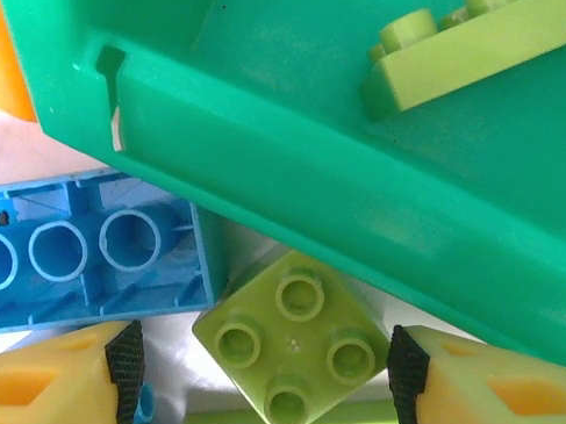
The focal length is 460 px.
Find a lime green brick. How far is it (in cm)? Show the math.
Location: (295, 338)
Edge pixels: (249, 280), (343, 398)
Size in the image = sqrt((343 - 249)^2 + (398 - 280)^2) = 151 px
True size ≈ 3.2 cm
Distance = focal length * true size / size in the image = 460 * 3.2 / 151 = 9.7 cm
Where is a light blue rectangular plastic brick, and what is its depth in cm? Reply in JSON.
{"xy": [97, 245], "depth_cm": 10.0}
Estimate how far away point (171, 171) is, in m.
0.074
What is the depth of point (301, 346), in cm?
9.6
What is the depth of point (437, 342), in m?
0.080
